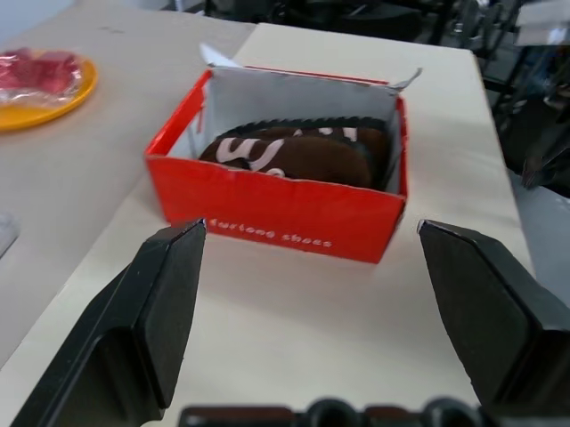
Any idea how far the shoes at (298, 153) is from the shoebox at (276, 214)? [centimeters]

Roughly 5.5cm

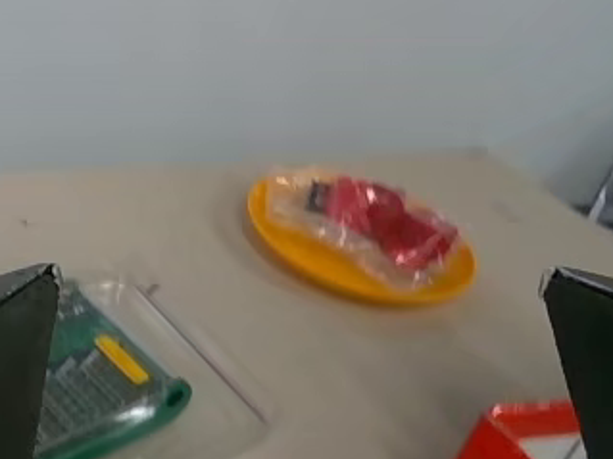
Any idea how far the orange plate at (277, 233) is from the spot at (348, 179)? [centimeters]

Roughly 9.5cm

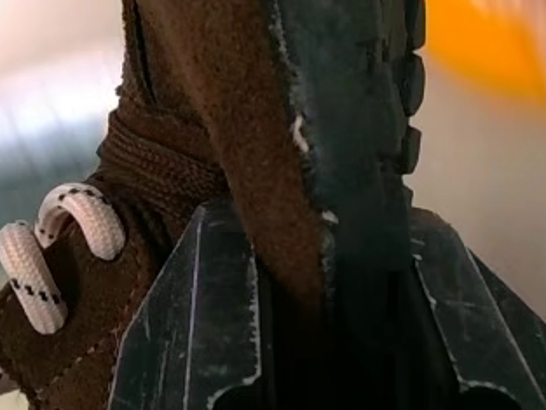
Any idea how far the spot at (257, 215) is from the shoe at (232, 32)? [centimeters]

Roughly 1.9cm

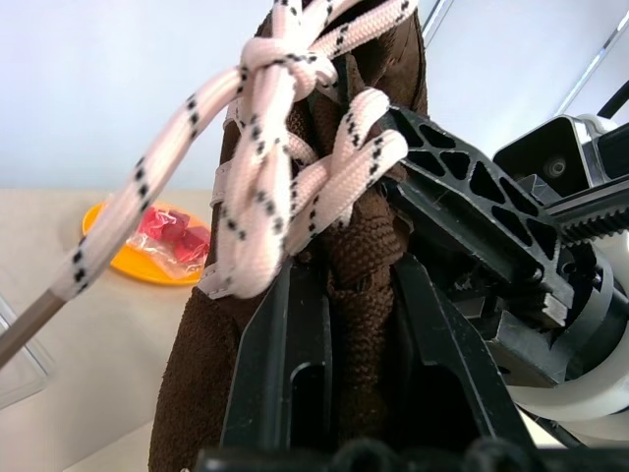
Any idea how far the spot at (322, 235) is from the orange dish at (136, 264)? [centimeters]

Roughly 47.0cm

